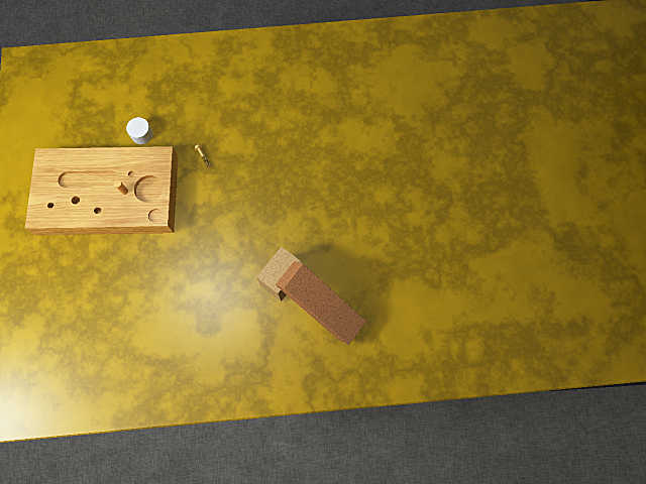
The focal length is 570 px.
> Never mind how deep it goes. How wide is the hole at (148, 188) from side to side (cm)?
4.4
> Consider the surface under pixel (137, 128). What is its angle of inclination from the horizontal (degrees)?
0
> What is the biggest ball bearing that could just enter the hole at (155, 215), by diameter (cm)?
2.2
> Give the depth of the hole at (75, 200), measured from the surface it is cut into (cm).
1.9
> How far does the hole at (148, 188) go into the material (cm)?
1.0
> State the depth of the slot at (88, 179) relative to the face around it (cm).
0.7
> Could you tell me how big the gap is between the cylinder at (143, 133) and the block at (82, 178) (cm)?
2.2
